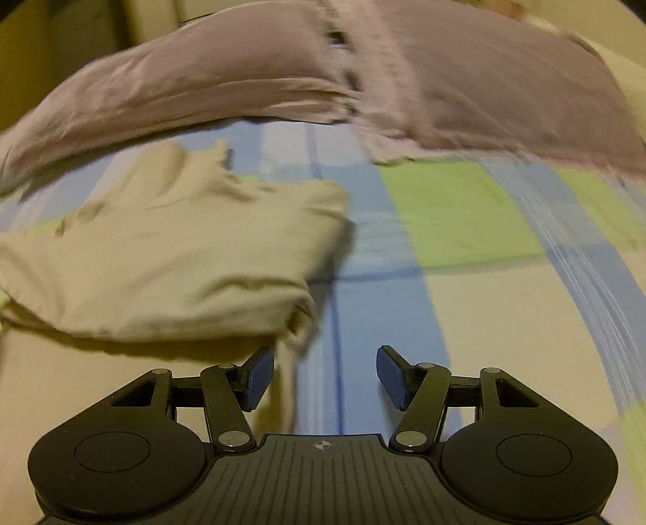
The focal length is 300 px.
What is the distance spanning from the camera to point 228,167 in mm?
338

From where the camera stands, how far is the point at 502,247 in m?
0.24

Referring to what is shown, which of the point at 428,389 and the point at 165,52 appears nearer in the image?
the point at 428,389

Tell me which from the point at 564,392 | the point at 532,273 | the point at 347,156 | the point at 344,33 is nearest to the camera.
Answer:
the point at 564,392

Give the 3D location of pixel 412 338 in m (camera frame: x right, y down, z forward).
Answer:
(0.062, 0.039, 0.191)

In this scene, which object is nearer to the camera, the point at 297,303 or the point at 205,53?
the point at 297,303

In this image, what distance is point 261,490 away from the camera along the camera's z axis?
42mm

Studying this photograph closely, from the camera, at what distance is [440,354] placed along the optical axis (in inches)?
7.13

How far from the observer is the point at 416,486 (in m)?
0.04

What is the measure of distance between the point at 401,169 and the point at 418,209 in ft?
0.24

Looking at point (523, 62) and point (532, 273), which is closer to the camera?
point (532, 273)

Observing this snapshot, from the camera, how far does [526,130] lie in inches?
13.34

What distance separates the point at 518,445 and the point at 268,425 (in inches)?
5.57

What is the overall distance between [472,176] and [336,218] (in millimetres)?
199

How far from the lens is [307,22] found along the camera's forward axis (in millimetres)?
390

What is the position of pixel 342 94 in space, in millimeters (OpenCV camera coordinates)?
(33, -271, 380)

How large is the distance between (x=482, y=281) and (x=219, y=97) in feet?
1.40

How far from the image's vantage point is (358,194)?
29.3 cm

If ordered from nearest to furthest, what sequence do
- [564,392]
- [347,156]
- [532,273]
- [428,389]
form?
[428,389]
[564,392]
[532,273]
[347,156]

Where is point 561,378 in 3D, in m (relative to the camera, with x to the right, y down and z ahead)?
(0.171, 0.070, 0.153)

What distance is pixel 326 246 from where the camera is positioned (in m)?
0.22

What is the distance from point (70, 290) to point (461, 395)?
31.2cm

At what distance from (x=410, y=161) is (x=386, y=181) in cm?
5.8
